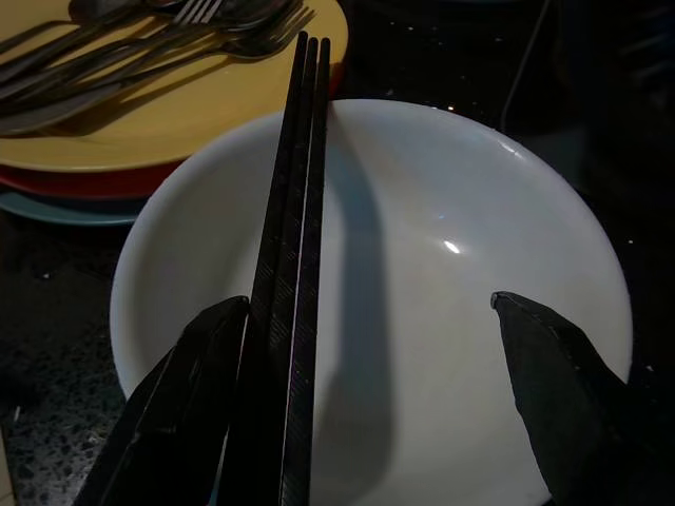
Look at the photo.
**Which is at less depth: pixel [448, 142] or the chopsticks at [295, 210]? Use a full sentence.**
From the camera's viewpoint, the closer of pixel [448, 142] and the chopsticks at [295, 210] is the chopsticks at [295, 210].

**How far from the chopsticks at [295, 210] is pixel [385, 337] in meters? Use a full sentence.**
Between pixel [385, 337] and the chopsticks at [295, 210], the distance is 0.069 m.

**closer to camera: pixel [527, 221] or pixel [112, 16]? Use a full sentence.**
Out of pixel [527, 221] and pixel [112, 16], closest to the camera is pixel [527, 221].

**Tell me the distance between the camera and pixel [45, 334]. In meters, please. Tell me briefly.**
The depth of pixel [45, 334] is 0.171 m.

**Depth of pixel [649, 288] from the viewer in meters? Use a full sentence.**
Relative to the camera, pixel [649, 288] sits at a depth of 0.183 m.

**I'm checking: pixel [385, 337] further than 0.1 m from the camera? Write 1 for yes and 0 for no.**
1

